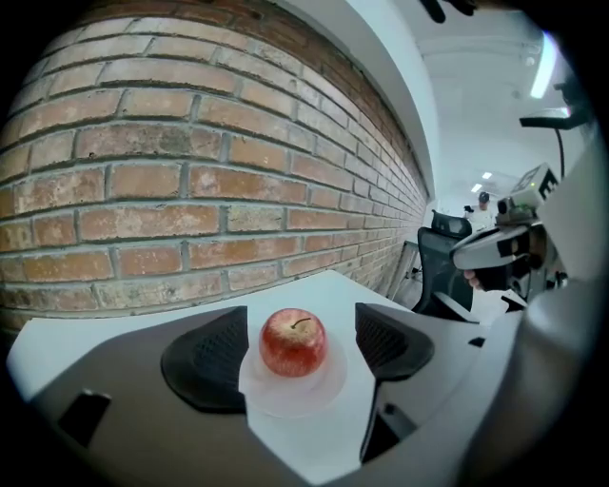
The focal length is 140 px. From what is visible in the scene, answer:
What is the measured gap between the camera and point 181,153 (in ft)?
0.478

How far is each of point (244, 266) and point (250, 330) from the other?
115 mm

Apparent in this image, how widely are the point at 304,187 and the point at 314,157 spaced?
7.6 cm

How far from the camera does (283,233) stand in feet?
0.984

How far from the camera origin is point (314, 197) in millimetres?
329

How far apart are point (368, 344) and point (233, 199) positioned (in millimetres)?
247

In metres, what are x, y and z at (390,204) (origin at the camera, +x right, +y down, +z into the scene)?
(0.467, -0.192, 0.688)

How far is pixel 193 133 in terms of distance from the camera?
146mm

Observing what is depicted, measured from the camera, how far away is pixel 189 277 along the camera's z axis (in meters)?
0.198

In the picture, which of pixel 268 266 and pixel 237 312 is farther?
pixel 268 266

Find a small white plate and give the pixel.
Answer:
(285,404)

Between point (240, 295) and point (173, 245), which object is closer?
point (173, 245)

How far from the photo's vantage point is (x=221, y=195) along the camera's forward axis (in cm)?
20.2

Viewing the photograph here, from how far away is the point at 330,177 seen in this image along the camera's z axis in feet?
1.129

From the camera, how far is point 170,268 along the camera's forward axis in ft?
0.574

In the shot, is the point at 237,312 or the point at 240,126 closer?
the point at 237,312

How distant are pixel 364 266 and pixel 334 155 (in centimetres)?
52.0

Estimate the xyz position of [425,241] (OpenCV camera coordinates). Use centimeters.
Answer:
(73.3, 0.2, 70.7)
